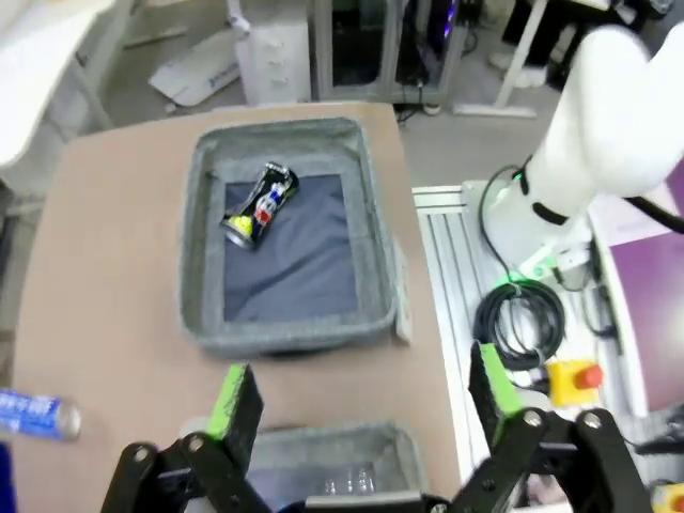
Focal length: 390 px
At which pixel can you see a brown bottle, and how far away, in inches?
I don't see any brown bottle in this image.

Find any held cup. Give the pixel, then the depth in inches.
I can't find the held cup in this picture.

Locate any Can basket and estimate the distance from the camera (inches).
(202, 266), 18.1 inches

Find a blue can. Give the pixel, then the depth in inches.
(33, 415), 13.3 inches

